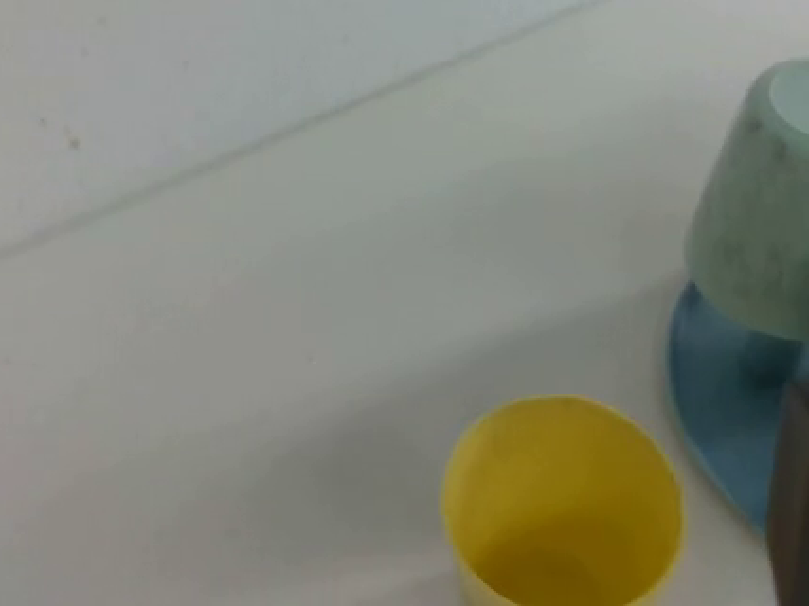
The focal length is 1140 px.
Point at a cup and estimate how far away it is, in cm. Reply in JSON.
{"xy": [563, 502], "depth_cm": 43.6}
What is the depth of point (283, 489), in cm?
48.7
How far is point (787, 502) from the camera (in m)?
0.109
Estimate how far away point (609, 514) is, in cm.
42.3
